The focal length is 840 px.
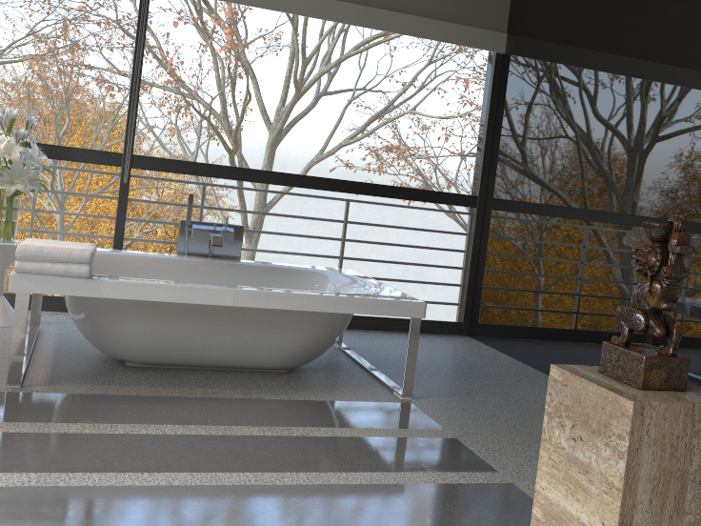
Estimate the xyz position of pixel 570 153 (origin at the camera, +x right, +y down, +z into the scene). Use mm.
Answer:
(1403, -693, 5281)

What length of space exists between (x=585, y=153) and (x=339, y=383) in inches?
81.8

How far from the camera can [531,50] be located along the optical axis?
19.3 ft

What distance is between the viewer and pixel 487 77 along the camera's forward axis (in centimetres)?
1098

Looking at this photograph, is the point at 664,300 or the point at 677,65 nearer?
the point at 664,300

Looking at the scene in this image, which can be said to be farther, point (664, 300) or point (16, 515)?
point (16, 515)

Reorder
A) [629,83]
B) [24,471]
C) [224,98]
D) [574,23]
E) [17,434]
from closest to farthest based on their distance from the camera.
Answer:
[24,471] < [17,434] < [629,83] < [574,23] < [224,98]

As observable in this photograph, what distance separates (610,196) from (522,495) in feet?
7.52

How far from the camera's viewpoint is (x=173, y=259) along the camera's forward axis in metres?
5.08

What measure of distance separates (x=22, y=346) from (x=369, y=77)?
16.3 ft

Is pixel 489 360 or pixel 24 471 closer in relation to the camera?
pixel 24 471

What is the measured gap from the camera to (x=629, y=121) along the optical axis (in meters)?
4.71

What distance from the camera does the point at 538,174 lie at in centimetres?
566

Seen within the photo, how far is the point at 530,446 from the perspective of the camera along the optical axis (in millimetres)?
3756

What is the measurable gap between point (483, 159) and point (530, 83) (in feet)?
2.45

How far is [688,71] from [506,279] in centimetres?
217

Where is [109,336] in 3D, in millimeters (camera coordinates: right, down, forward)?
(-1184, 359, 4250)

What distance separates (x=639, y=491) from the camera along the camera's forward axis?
170 centimetres

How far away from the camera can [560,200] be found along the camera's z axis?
536 cm

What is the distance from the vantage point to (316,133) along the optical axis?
7.75 meters

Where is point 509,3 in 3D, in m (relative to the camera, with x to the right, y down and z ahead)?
(1.20, -1.97, 6.26)

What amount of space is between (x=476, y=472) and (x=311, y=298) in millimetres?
1238

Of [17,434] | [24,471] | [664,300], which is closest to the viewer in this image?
[664,300]
